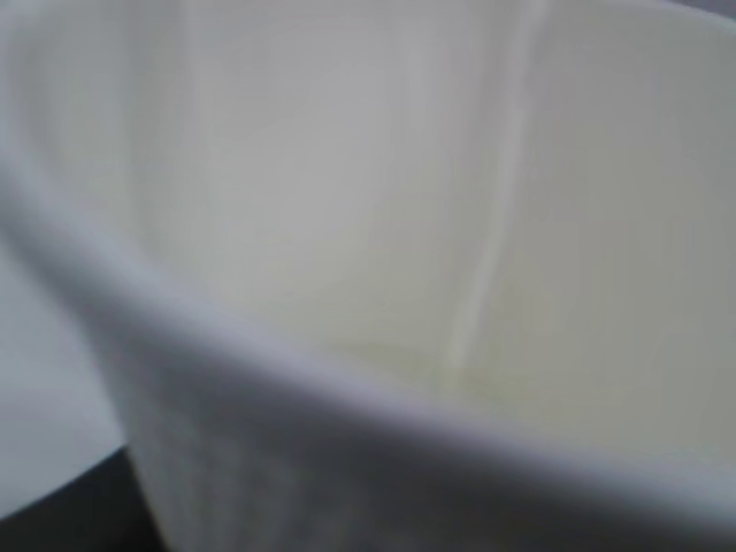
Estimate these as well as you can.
How much distance separates the camera from the spot at 50,399?
Options: 417 mm | 227 mm | 123 mm
227 mm

How much larger is the depth of the spot at 1,339 than that of the spot at 76,439?
Options: 19 mm | 11 mm | 56 mm | 32 mm
32 mm

How far does the spot at 31,390 lie from the point of view of this shot?
Options: 229 mm | 337 mm
229 mm

